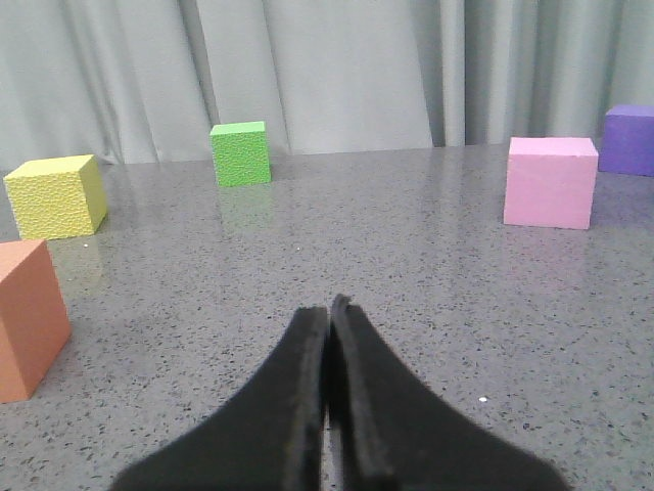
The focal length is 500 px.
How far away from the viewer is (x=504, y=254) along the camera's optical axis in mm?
363

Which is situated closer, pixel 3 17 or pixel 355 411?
pixel 355 411

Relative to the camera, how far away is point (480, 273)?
1.108ft

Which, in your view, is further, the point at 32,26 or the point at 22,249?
the point at 32,26

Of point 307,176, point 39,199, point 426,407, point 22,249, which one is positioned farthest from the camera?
point 307,176

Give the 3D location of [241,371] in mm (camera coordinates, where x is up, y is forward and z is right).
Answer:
(-76, 256, -44)

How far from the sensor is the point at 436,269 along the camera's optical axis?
0.346m

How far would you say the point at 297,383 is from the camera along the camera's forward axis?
8.1 cm

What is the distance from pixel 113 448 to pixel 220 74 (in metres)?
0.519

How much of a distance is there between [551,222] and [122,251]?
1.139 ft

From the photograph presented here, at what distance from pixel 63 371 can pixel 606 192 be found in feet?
1.502

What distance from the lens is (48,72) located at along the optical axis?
0.657 m

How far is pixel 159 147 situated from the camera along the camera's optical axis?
27.23 inches

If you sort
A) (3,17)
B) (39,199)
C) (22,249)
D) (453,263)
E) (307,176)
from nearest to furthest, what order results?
1. (22,249)
2. (453,263)
3. (39,199)
4. (307,176)
5. (3,17)

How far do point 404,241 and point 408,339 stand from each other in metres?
0.131

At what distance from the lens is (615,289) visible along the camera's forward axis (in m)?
0.307

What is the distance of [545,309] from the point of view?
292mm

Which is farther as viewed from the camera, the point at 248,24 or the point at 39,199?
the point at 248,24

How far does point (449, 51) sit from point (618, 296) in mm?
437

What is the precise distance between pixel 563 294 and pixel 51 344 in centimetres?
29.6

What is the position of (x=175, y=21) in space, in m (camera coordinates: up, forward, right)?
(0.251, 0.631, -0.191)

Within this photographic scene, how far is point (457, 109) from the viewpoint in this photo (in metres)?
0.675

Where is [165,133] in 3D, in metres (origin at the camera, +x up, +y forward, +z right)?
(0.121, 0.684, -0.221)
